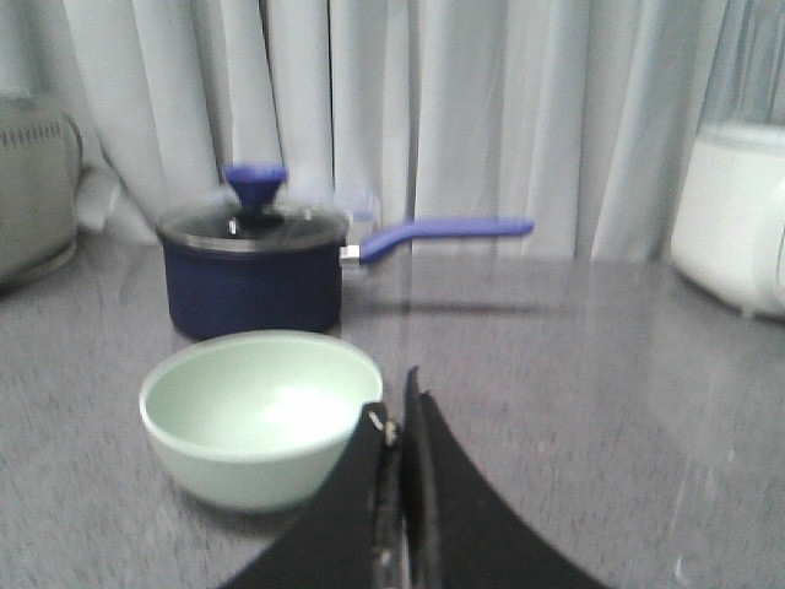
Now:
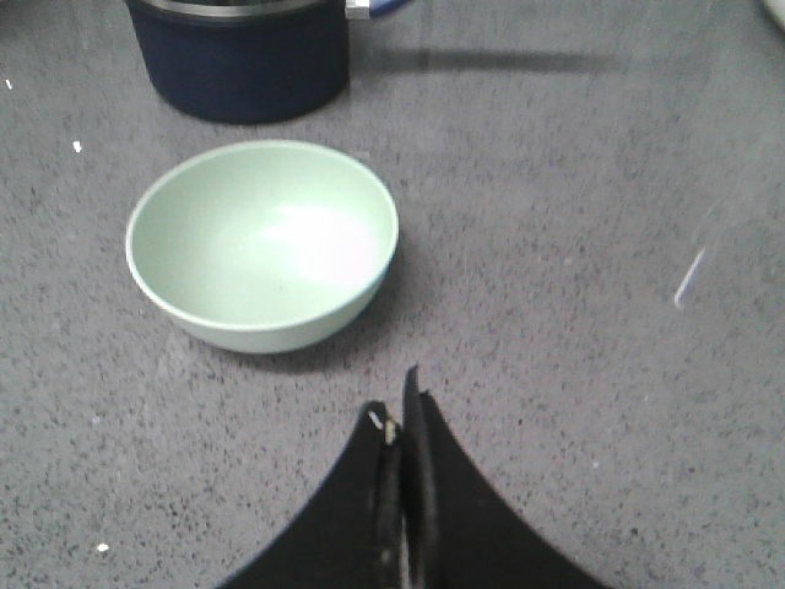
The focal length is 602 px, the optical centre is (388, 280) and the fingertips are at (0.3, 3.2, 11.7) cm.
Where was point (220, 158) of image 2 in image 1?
[228, 349]
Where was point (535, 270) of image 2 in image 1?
[511, 453]
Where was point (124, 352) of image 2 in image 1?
[114, 523]
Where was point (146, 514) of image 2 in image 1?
out of view
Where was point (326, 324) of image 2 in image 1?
[314, 467]
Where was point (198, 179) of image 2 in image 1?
[207, 365]
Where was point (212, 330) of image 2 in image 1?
[210, 464]
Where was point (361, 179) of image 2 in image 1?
[352, 365]
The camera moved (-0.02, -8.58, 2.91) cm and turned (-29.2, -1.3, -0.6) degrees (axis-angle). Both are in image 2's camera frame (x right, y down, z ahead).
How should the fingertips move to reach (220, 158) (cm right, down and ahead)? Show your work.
Match in image 1: (228, 349)
Lens distortion: small
With the camera's turn undone = (228, 349) rotated by (29.2, 1.3, 0.6) degrees = (232, 27)
Disparity in y = 27 - 158 = -131 px
Pixels from centre = 27 - 280 = -253 px
Depth = (focal length × move down - pixels from centre × move ahead) / disparity = (602 × (-8.58) - (-253) × 2.91) / (-131) = (-5165.16 - (-736.23)) / (-131) = -4428.93 / (-131) = 33.8 cm
Right of the camera = (x - centre x) × depth / focal length = (220 - 388) × 33.8 / 602 = -9.4 cm
Down from the camera = (y - centre y) × depth / focal length = (158 - 280) × 33.8 / 602 = -6.8 cm
From the fingertips = (right, down, depth) - fingertips = (-9.4, -6.8, 33.8) - (0.3, 3.2, 11.7) = (-9.7, -10.0, 22.1) cm
Between the fingers? no
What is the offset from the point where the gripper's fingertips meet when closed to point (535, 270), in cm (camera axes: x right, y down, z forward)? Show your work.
Match in image 1: (511, 453)
Lens distortion: small
With the camera's turn undone = (511, 453) rotated by (29.2, 1.3, 0.6) degrees = (524, 141)
Disparity in y = 141 - 270 = -129 px
Pixels from centre = 141 - 280 = -139 px
Depth = (focal length × move down - pixels from centre × move ahead) / disparity = (602 × (-8.58) - (-139) × 2.91) / (-129) = (-5165.16 - (-404.49)) / (-129) = -4760.67 / (-129) = 36.9 cm
Right of the camera = (x - centre x) × depth / focal length = (535 - 388) × 36.9 / 602 = 9.0 cm
Down from the camera = (y - centre y) × depth / focal length = (270 - 280) × 36.9 / 602 = -0.6 cm
From the fingertips = (right, down, depth) - fingertips = (9.0, -0.6, 36.9) - (0.3, 3.2, 11.7) = (8.7, -3.8, 25.2) cm
Between the fingers? no
